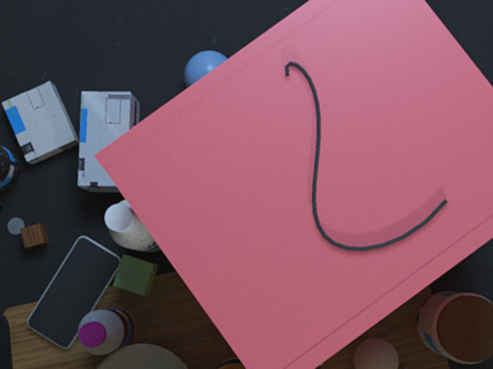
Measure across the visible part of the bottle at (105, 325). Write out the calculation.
True size ≈ 5.2 cm
Edge pixels: (101, 309), (112, 351)
Size in pixels = sqrt((112 - 101)^2 + (351 - 309)^2) = 43 px
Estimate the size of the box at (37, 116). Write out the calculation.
True size ≈ 9.2 cm
Edge pixels: (27, 91), (54, 154)
Size in pixels = sqrt((54 - 27)^2 + (154 - 91)^2) = 69 px
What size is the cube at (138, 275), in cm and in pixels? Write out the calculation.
True size ≈ 4.9 cm
Edge pixels: (118, 269), (153, 281)
Size in pixels = sqrt((153 - 118)^2 + (281 - 269)^2) = 37 px
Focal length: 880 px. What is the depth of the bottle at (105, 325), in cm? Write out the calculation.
Depth = focal length * true size / size in pixels = 880 * 5.2 / 43 = 106.4 cm
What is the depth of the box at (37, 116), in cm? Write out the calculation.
Depth = focal length * true size / size in pixels = 880 * 9.2 / 69 = 117.3 cm
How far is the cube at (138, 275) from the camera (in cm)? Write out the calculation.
Depth = focal length * true size / size in pixels = 880 * 4.9 / 37 = 116.5 cm
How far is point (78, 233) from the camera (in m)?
1.191
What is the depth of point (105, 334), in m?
1.027
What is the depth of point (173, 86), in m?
1.208
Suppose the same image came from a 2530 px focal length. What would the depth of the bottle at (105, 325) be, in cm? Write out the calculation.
Depth = focal length * true size / size in pixels = 2530 * 5.2 / 43 = 306.0 cm
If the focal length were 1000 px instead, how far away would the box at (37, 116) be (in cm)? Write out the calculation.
Depth = focal length * true size / size in pixels = 1000 * 9.2 / 69 = 133.3 cm
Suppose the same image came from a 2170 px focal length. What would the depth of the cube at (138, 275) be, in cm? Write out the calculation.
Depth = focal length * true size / size in pixels = 2170 * 4.9 / 37 = 287.4 cm
